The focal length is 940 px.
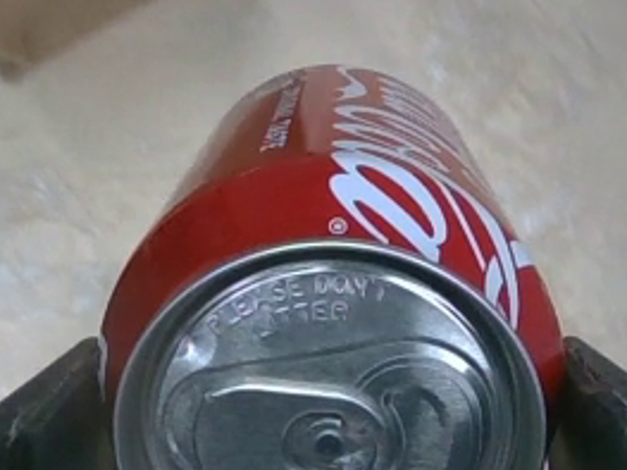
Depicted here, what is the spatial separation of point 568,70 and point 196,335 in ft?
1.183

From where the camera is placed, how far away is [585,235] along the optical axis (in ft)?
1.471

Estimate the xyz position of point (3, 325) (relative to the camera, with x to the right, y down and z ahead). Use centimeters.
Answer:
(-13.9, 4.1, 42.3)

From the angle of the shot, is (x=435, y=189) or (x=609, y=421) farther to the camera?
(x=435, y=189)

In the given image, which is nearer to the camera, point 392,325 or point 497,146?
point 392,325

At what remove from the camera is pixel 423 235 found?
0.408 ft

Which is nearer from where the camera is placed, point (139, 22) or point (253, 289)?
point (253, 289)

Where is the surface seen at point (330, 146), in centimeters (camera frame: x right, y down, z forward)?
(0.3, -1.3, 13.8)

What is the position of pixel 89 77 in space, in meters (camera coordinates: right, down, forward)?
(-0.100, -0.070, 0.423)

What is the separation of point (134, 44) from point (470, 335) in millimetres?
332

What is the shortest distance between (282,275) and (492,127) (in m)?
0.336

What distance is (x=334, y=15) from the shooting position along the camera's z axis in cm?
43.3

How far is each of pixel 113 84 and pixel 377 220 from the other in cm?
32.2

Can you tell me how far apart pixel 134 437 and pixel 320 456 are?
0.083ft

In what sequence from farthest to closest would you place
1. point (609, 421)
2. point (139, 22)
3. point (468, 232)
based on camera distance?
point (139, 22) > point (468, 232) > point (609, 421)

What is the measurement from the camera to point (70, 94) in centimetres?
42.2

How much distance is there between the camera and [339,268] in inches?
4.80

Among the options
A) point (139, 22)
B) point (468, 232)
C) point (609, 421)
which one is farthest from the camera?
point (139, 22)

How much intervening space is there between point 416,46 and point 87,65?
0.150 metres

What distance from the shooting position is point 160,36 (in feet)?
1.396

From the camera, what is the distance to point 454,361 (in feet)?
0.407

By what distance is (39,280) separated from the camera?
0.424 metres

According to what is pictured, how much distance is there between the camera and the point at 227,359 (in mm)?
124
